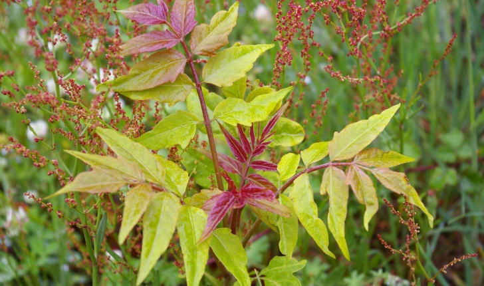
### Regardless of distance from the camera, is the green leaflet seen at [336, 205] or the main stem seen at [205, 118] bigger?
The main stem.

### need width of the main stem seen at [205, 118]
~0.3 centimetres.

### In the real world, how wide is the purple-tinged leaf seen at [149, 42]?
~1.3 centimetres.

### How far back from the lens is the main stem seen at [205, 118]?
~49.3 centimetres.

